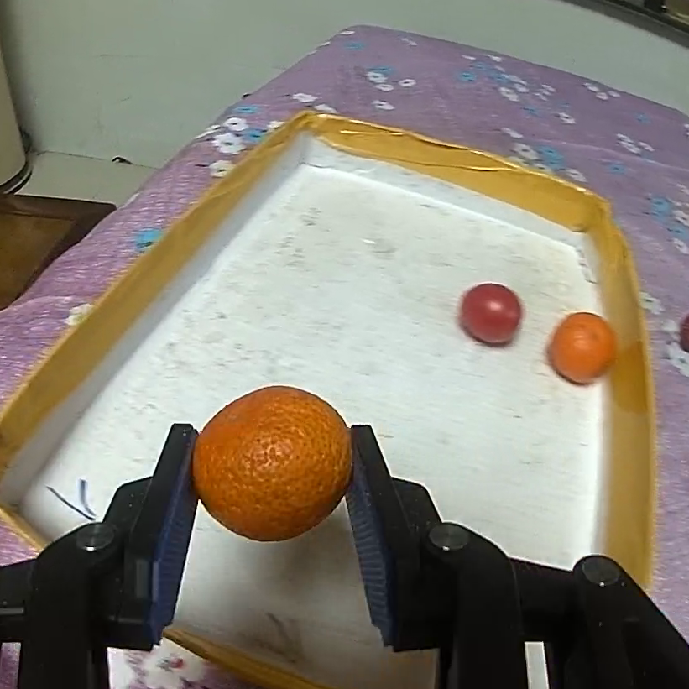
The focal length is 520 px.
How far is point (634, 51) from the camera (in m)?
0.946
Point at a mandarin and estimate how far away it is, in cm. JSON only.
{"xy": [272, 472], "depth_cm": 9.5}
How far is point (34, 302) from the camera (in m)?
0.237
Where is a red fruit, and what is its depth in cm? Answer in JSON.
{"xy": [489, 313], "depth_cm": 22.7}
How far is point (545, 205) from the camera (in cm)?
29.9
